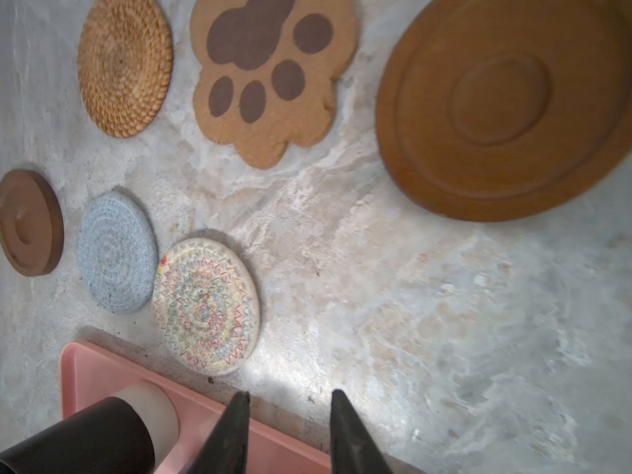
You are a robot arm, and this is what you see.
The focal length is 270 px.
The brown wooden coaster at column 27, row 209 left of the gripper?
Yes

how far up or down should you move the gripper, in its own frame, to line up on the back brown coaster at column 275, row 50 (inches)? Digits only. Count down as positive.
-5

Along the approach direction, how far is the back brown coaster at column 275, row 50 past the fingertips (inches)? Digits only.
6

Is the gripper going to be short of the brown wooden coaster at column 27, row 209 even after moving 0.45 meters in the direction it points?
No

